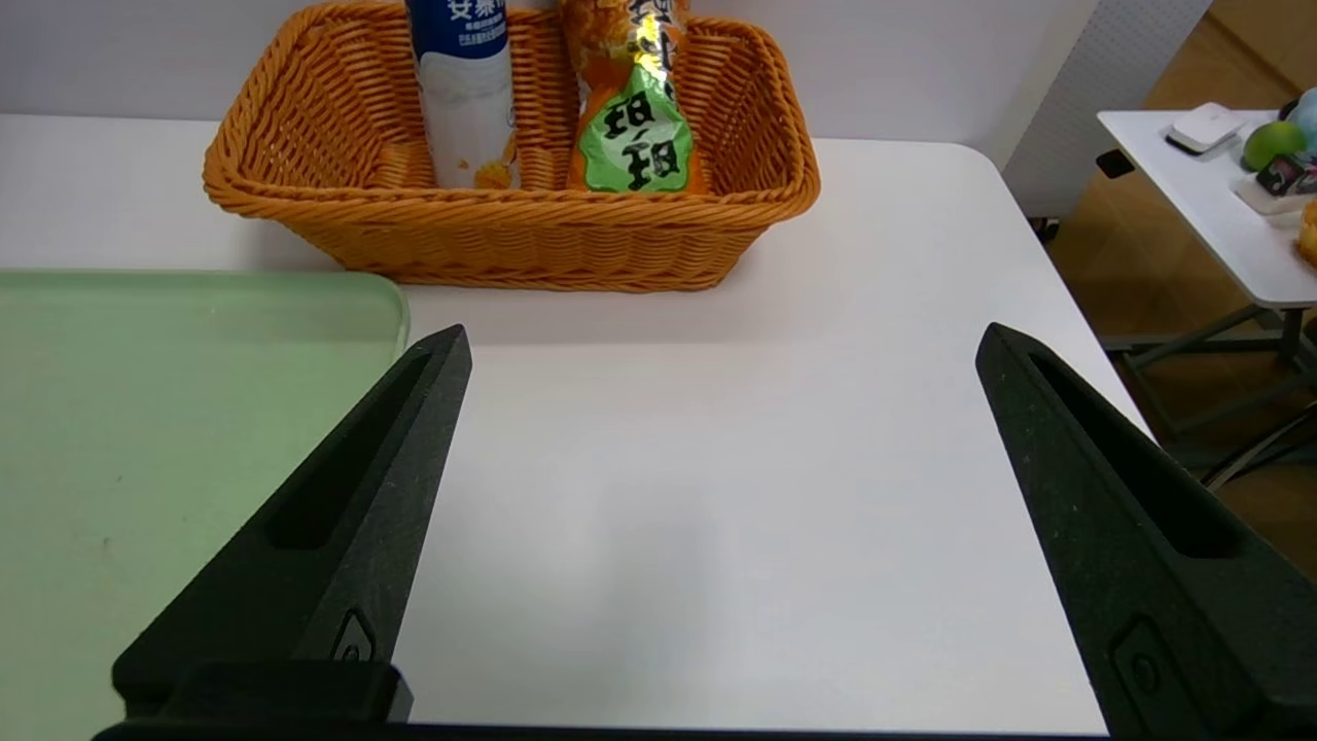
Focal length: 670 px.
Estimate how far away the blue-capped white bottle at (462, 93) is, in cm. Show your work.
True span ~ 4.6 cm
Opposite edges: (420, 97), (511, 90)
Apparent span = sqrt((511 - 420)**2 + (97 - 90)**2) = 91 px
Depth = focal length * true span / apparent span = 670 * 4.6 / 91 = 33.9 cm
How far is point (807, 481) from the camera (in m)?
0.326
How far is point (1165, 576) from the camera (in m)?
0.073
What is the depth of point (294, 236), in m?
0.408
